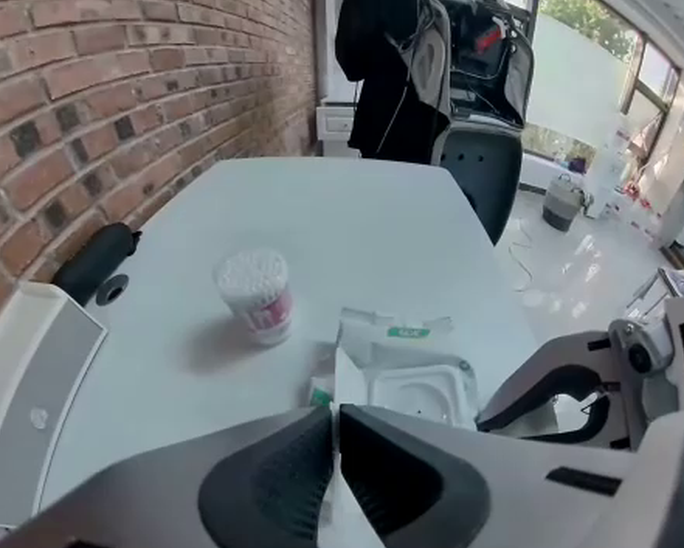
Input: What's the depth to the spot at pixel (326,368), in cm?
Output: 16 centimetres.
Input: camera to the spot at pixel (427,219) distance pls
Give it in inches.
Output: 14 inches.
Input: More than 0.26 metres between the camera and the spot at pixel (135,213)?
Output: Yes.
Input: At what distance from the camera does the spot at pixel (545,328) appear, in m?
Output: 1.19 metres.
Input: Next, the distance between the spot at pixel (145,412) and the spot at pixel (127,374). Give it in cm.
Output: 5 centimetres.
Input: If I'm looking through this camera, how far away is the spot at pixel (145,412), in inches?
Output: 6 inches.
